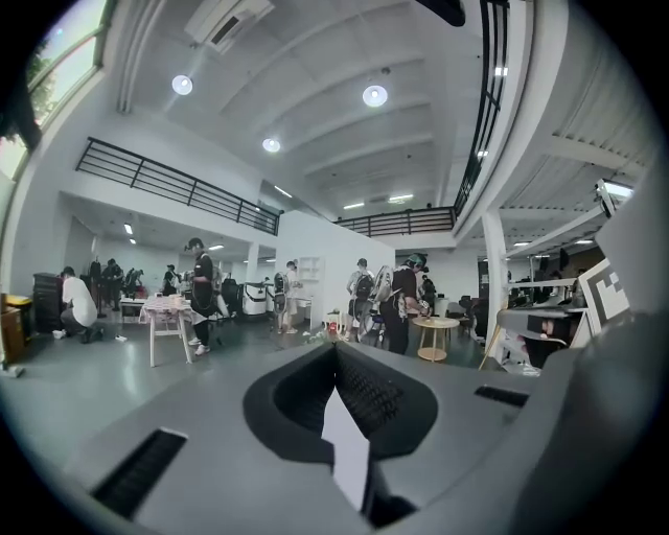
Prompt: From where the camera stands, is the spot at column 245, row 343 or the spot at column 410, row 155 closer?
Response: The spot at column 245, row 343.

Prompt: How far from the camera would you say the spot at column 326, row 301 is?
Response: 497 cm or so.

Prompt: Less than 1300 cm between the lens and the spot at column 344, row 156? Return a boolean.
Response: True

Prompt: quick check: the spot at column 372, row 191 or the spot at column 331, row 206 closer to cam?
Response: That would be the spot at column 372, row 191.

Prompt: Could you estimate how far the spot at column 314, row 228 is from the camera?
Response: The camera is 567 cm from the spot at column 314, row 228.

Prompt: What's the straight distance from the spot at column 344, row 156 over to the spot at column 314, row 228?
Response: ~436 cm

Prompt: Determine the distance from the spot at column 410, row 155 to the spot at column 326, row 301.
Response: 771 cm

